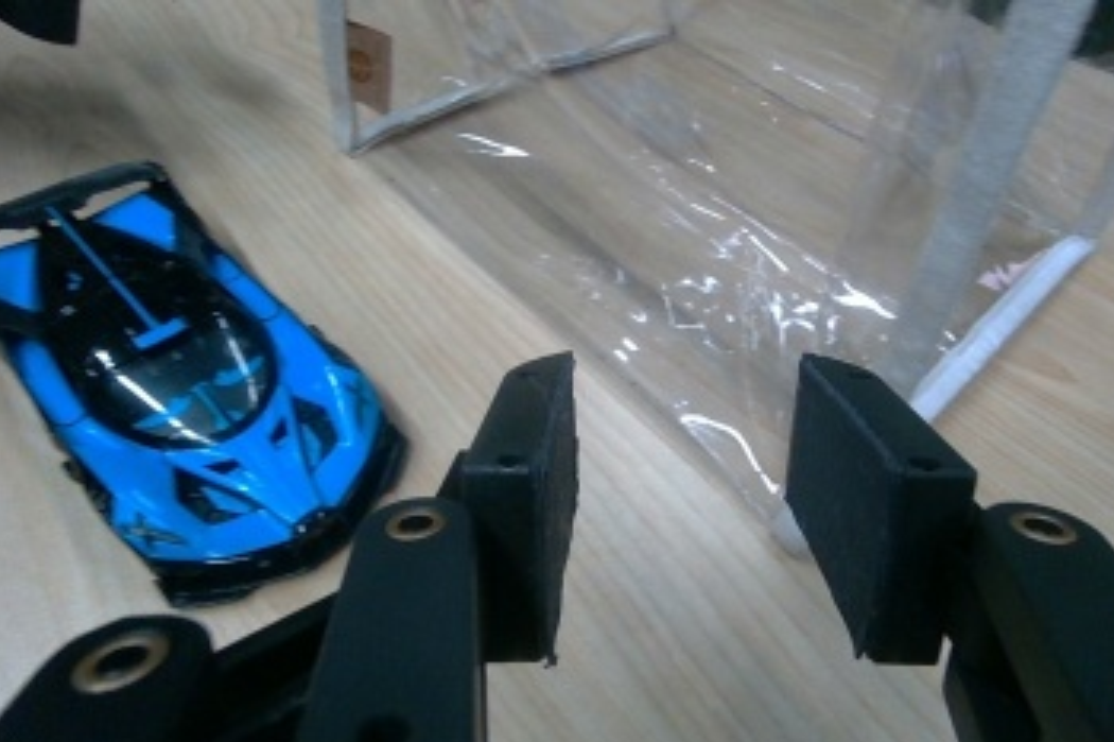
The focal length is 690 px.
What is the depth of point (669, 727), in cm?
15.2
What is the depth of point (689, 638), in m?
0.17
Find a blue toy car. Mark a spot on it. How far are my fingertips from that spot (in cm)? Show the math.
Where the fingertips would meet: at (670, 422), depth ≈ 11.2 cm
Blue toy car: at (230, 441), depth ≈ 16.8 cm
Forward = object depth − fingertip depth = 16.8 − 11.2 = 5.6 cm
Right of the fingertips ≈ -10.3 cm
Down from the fingertips ≈ 0.8 cm
Distance = √(forward² + right² + down²) = √(5.6² + (-10.3)² + 0.8²) = 11.8 cm
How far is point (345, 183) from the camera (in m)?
0.28
